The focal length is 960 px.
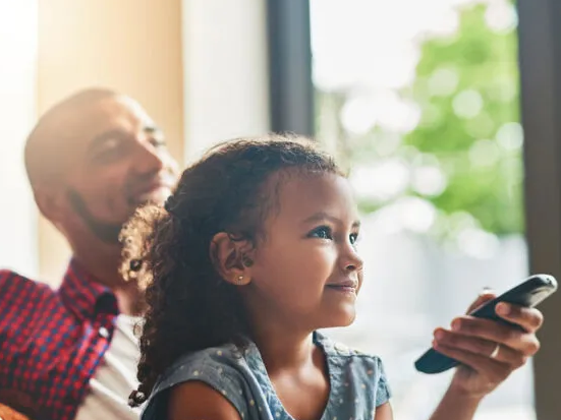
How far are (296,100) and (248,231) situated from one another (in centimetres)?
96

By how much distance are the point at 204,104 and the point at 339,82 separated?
39 centimetres

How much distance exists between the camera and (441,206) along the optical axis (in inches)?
132

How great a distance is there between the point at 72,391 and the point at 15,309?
0.15 metres

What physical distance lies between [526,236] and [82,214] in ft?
2.24

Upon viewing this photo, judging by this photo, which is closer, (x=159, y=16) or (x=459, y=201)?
(x=159, y=16)

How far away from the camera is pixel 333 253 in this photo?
103 centimetres

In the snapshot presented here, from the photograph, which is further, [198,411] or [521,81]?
[521,81]

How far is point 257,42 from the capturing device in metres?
1.98

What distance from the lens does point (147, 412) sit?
99cm

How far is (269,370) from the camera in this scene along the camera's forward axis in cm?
105

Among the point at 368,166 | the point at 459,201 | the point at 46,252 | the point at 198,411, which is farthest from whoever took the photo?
the point at 459,201

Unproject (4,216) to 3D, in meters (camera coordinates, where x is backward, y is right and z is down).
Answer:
(-1.75, -0.51, 0.01)

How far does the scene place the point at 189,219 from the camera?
3.51 feet

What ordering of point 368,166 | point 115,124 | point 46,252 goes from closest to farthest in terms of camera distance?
point 115,124 < point 46,252 < point 368,166

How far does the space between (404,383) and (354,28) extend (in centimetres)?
75

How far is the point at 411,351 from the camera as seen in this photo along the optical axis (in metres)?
2.06

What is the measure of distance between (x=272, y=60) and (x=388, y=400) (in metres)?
1.01

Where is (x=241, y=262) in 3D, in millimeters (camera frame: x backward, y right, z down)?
(-1043, -42, 58)

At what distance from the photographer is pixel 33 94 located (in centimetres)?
173

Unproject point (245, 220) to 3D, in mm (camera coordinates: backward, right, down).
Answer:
(-1049, -38, 11)

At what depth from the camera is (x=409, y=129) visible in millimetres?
2676

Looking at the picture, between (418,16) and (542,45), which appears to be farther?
(418,16)
